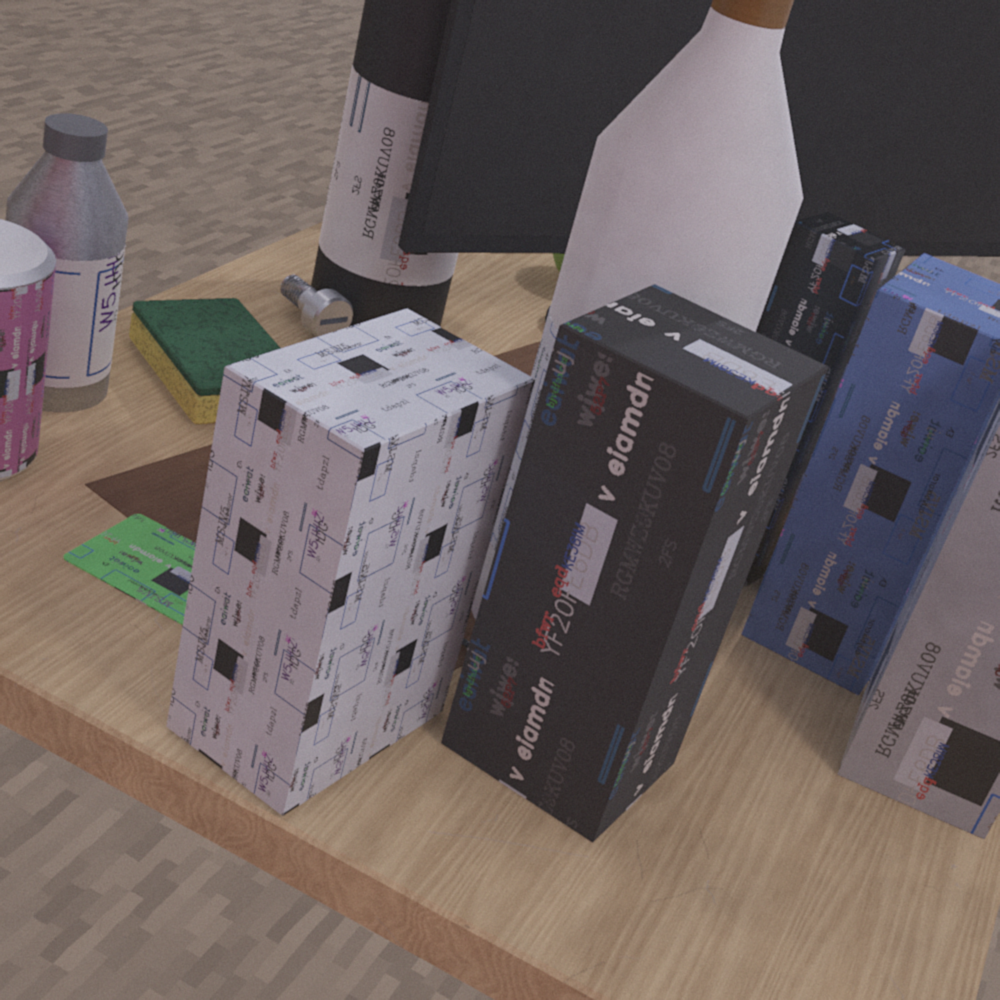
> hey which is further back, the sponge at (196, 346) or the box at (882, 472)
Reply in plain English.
Checking the sponge at (196, 346) against the box at (882, 472), the farther from the camera turns out to be the sponge.
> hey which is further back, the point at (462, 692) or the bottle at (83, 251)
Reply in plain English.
Checking the point at (462, 692) against the bottle at (83, 251), the farther from the camera turns out to be the bottle at (83, 251).
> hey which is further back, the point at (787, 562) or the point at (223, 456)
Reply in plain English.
Checking the point at (787, 562) against the point at (223, 456), the farther from the camera turns out to be the point at (787, 562).
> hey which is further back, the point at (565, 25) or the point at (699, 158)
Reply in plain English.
Checking the point at (565, 25) against the point at (699, 158), the farther from the camera turns out to be the point at (565, 25).
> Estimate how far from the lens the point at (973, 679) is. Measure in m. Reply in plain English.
The point at (973, 679) appears at a camera distance of 0.644 meters.
